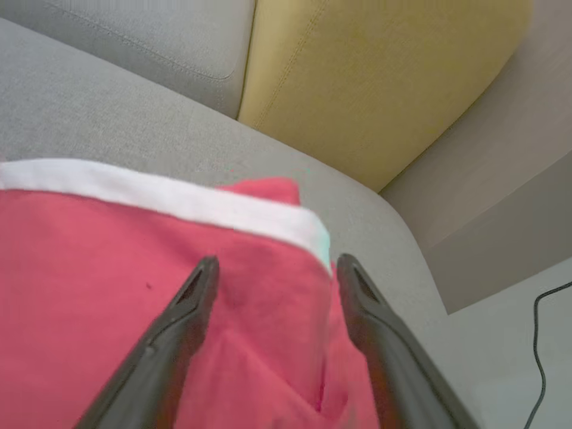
**What depth would a depth sensor at the camera report for pixel (151, 101) in millimetres?**
302 mm.

**how far between pixel (387, 205) and pixel (500, 242)
(Unit: millimetres)**
167 mm.

**What is the depth value of pixel (458, 257) in millimetres?**
466 mm.

**Would pixel (541, 36) be more than 1000 mm from the camera in this shot?**
No.

**Guess how far pixel (387, 205) is from the lens. (Unit: millimetres)**
464 mm.

**From this vantage point, how far off is pixel (500, 242) in millimetres?**
439 mm.

**At what distance from the camera does pixel (480, 233) appear in millimetres?**
428 mm.

**How far off is pixel (559, 50) from whoever took this picture in millimetres?**
374 mm.

